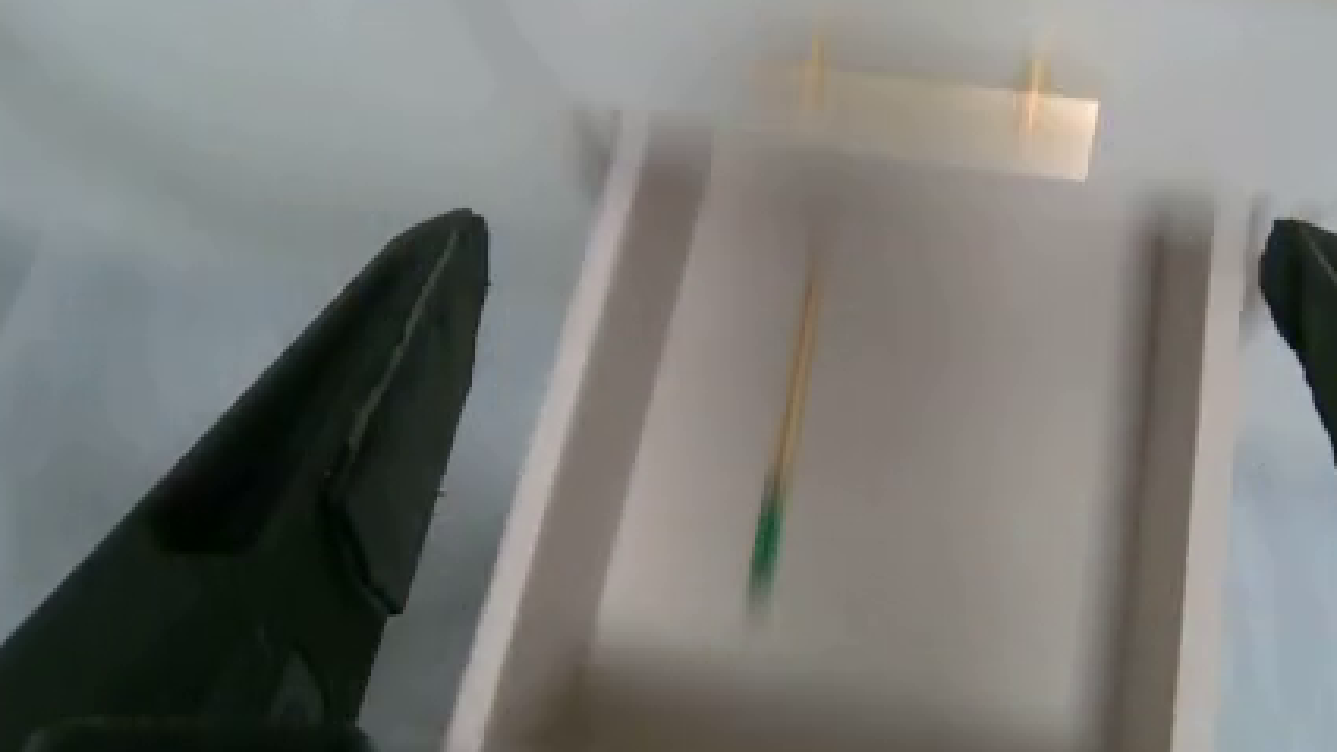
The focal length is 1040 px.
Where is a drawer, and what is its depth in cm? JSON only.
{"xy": [970, 665], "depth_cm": 60.7}
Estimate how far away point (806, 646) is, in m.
0.621
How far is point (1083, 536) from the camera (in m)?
0.621
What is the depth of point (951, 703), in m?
0.602
